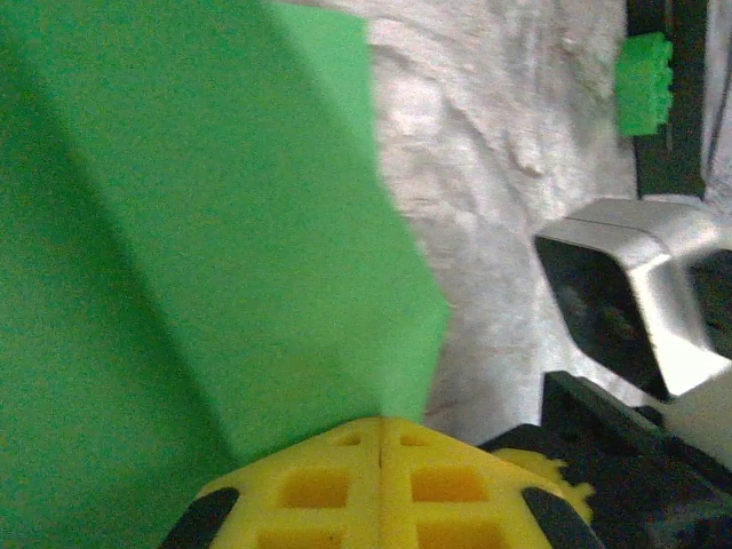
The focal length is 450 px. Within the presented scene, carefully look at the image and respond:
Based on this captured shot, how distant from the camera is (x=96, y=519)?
6.1 cm

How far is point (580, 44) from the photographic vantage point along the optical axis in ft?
0.69

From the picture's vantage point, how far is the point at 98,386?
0.200 feet

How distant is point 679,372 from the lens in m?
0.10

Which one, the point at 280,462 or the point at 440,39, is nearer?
the point at 280,462

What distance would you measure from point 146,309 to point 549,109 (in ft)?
0.59

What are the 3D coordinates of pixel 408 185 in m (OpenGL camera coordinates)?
(0.010, 0.023, -0.118)

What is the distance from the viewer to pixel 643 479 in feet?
0.35

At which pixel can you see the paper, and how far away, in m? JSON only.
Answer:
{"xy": [206, 229], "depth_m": 0.065}

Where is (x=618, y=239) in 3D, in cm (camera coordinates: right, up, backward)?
(5.4, 0.8, -9.8)

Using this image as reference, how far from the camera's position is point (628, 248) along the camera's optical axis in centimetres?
9.4

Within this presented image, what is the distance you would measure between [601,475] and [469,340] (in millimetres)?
56

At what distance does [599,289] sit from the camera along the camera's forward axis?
0.11 meters

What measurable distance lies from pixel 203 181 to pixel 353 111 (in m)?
0.04

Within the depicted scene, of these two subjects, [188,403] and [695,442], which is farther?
[695,442]

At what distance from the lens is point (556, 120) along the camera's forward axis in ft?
0.65

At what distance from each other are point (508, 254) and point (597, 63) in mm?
138

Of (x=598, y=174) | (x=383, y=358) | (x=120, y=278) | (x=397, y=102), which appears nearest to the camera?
(x=120, y=278)
